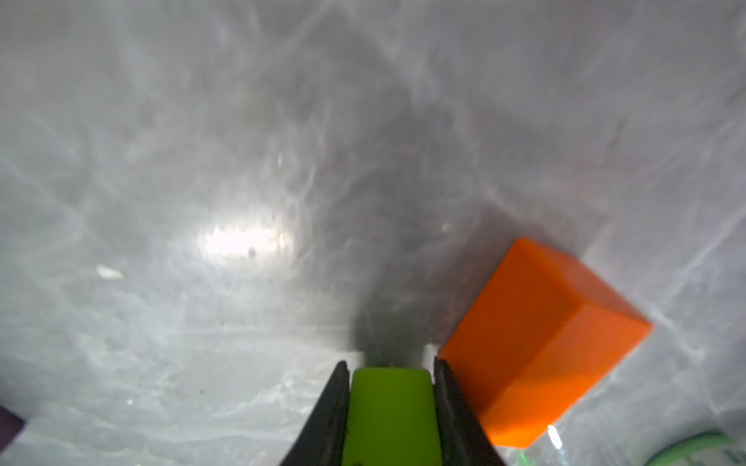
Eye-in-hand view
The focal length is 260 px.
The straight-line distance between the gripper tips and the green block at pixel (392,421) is 0.022 metres.
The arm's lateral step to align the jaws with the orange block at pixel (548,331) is 0.043 metres to the right.
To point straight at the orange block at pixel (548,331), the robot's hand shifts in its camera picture up.
